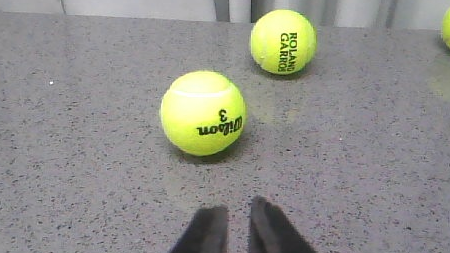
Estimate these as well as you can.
true width of the ball located at (x=202, y=109)	66 millimeters.
